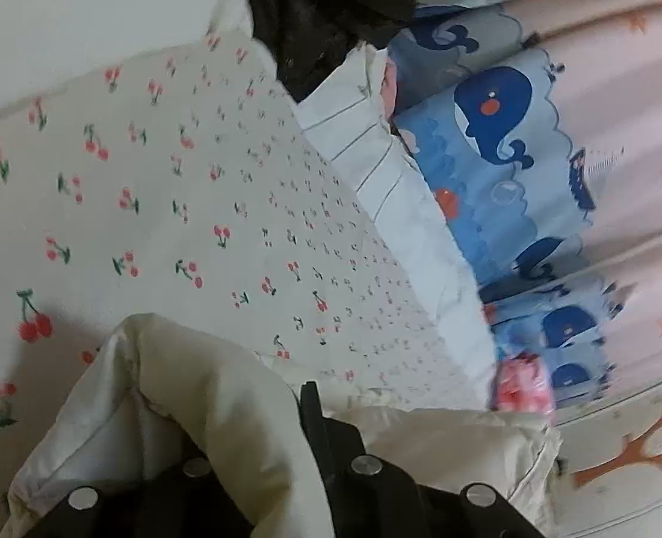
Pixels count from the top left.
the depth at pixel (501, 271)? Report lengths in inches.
42.2
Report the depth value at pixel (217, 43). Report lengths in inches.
10.1
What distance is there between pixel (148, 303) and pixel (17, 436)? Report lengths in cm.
7.2
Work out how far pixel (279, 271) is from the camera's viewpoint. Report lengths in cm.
22.4
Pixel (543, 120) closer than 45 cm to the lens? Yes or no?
No.
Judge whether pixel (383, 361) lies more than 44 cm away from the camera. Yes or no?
No.
